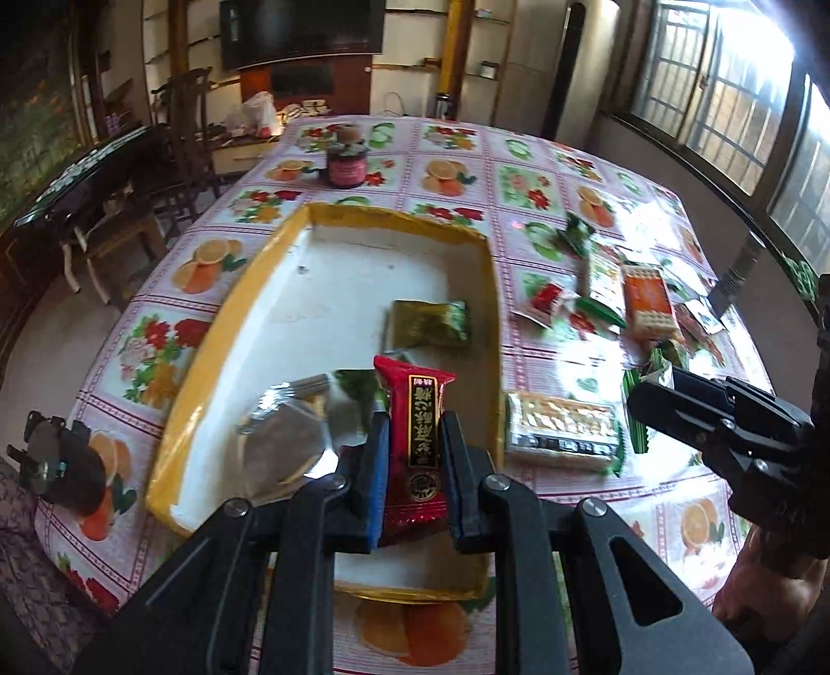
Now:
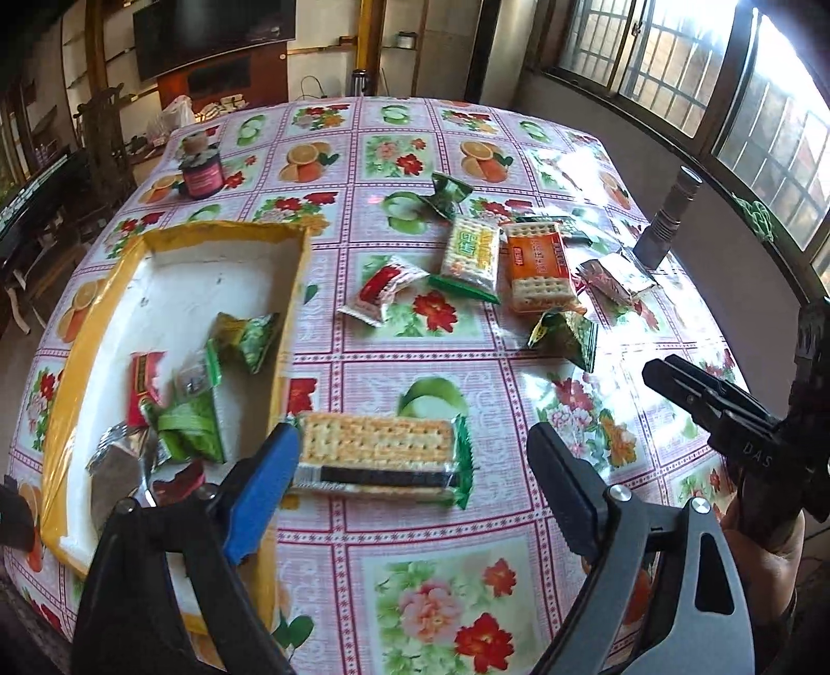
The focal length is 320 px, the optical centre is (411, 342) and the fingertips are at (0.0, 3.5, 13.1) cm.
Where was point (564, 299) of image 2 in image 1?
[670, 331]
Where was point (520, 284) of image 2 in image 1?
[639, 315]
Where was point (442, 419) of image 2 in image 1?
[607, 406]
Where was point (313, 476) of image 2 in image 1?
[523, 441]
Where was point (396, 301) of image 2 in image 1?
[557, 313]
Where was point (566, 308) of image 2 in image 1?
[671, 337]
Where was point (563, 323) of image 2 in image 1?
[672, 347]
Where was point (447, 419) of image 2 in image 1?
[610, 406]
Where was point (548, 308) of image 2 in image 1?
[659, 336]
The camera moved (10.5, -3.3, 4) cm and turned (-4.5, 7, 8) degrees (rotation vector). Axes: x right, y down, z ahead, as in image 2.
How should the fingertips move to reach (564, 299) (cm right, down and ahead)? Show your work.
In image 1: (670, 331)
Lens distortion: too large to triangulate
Depth: about 23.7 cm
Right of the camera: about 12.4 cm
Down from the camera: about -3.5 cm
From the fingertips = (right, down, depth) - fingertips = (12.4, -3.5, 23.7) - (0.0, 3.5, 13.1) = (12.4, -7.0, 10.6) cm
Between the fingers? no
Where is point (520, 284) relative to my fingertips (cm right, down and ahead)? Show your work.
In image 1: (639, 315)
Lens distortion: too large to triangulate
Depth: about 25.2 cm
Right of the camera: about 9.0 cm
Down from the camera: about -4.8 cm
From the fingertips = (right, down, depth) - fingertips = (9.0, -4.8, 25.2) - (0.0, 3.5, 13.1) = (9.0, -8.3, 12.1) cm
Between the fingers? no
